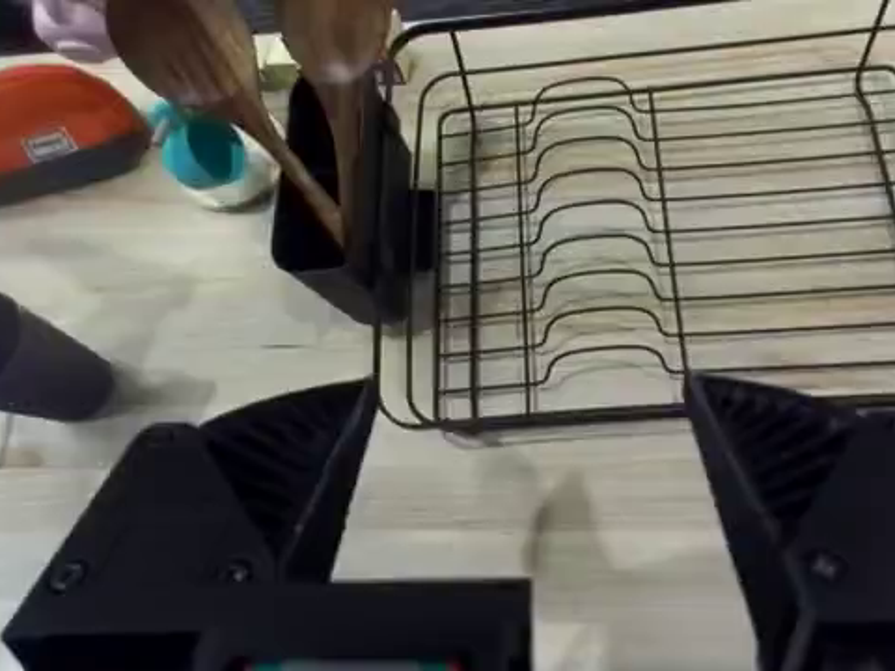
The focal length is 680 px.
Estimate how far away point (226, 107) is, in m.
0.398
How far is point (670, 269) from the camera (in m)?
0.503
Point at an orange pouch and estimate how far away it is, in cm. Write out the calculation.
Position in the image: (34, 131)
Endpoints: (7, 70), (38, 195)
Span in pixels = √((38 - 7)² + (195 - 70)²) = 129 px
Real span ≈ 11.1 cm
Depth = focal length · real span / span in pixels = 680 · 11.1 / 129 = 58.5 cm
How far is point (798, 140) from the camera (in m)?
0.532
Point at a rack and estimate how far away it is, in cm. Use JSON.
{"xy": [729, 207], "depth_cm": 51.8}
